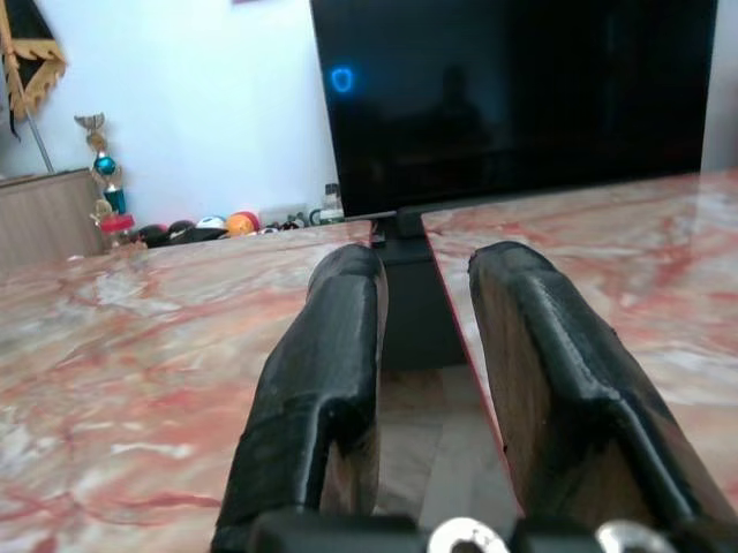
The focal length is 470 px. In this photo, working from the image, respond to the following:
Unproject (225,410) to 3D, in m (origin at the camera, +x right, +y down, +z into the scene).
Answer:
(-0.120, 0.113, 0.387)

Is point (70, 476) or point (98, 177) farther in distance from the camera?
point (98, 177)

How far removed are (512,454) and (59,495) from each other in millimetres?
359

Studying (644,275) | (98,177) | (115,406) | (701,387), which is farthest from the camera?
(98,177)

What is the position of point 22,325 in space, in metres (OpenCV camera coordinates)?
(-0.499, 0.071, 0.662)

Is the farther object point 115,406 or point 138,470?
point 115,406

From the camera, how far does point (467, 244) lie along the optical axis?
0.716 meters

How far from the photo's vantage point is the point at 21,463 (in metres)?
0.362

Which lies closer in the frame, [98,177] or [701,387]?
[701,387]

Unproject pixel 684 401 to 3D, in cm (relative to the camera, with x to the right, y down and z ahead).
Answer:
(21.1, 8.4, 31.0)

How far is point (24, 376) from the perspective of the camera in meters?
0.509

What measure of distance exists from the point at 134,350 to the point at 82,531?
0.268 metres

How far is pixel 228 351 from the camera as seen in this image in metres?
0.489

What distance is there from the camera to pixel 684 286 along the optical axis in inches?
18.36

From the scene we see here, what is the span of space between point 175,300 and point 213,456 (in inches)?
15.23

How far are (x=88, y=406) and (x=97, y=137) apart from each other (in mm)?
1317

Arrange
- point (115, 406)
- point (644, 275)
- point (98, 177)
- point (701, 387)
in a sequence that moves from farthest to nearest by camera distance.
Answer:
point (98, 177)
point (644, 275)
point (115, 406)
point (701, 387)

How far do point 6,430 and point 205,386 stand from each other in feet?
0.572

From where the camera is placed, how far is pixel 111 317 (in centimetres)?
63.9

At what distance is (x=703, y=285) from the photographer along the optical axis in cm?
46.3

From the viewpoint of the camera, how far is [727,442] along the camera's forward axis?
272mm

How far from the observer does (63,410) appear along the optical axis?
0.427 m

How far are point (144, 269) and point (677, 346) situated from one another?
2.697 feet
